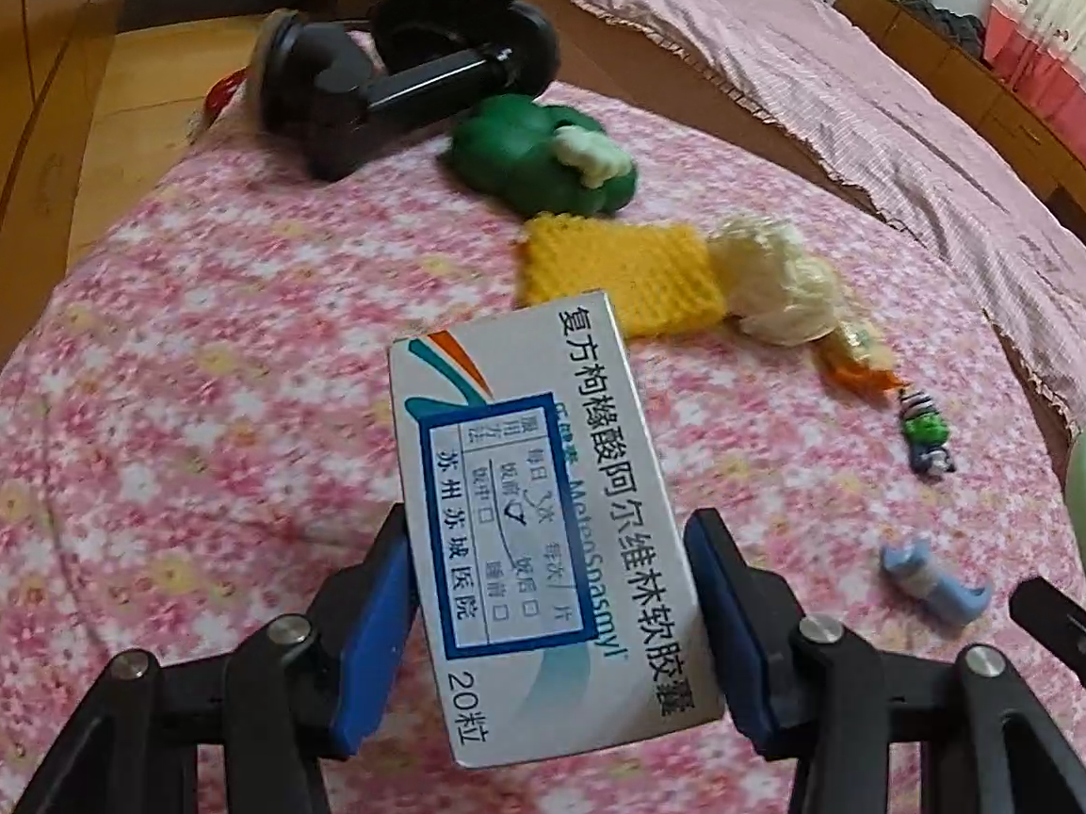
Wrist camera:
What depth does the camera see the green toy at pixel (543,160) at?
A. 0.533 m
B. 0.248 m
B
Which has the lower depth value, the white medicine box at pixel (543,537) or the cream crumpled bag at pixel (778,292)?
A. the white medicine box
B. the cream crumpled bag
A
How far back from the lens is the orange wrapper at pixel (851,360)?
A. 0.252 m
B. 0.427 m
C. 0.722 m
A
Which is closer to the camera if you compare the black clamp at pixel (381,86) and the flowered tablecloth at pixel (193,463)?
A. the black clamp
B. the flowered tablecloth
B
